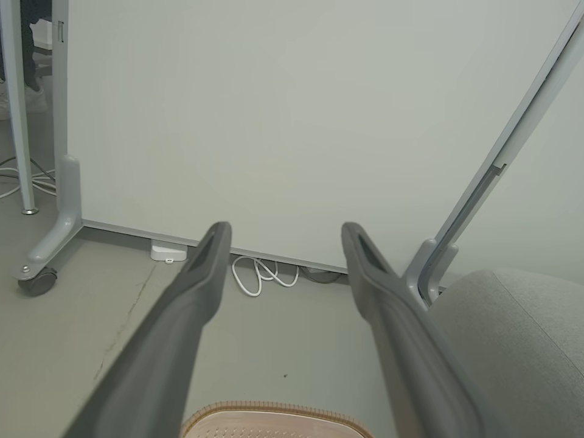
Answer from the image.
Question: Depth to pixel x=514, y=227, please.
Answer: Maybe 33.7 in.

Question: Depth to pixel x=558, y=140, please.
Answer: Maybe 28.1 in.

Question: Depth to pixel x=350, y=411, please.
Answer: Maybe 24.1 in.

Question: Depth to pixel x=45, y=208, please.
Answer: Maybe 33.5 in.

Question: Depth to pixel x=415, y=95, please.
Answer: Maybe 25.2 in.

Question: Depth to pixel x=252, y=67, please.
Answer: Maybe 23.2 in.

